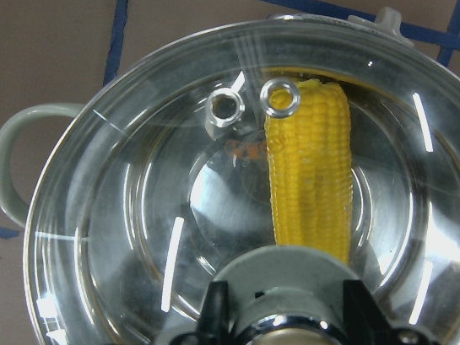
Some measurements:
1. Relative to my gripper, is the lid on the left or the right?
left
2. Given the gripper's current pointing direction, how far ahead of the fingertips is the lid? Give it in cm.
8.1 cm
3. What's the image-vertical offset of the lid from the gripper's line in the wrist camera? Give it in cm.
up 3.4 cm
